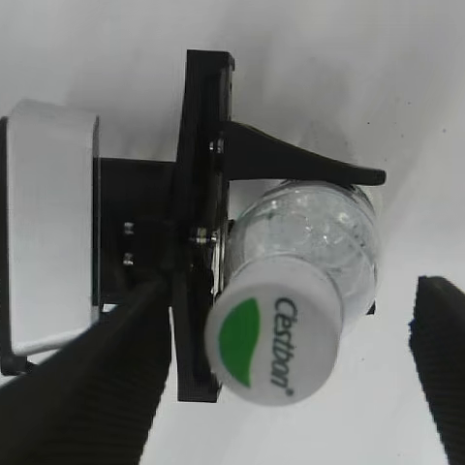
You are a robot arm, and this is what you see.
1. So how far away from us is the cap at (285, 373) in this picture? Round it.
11 cm.
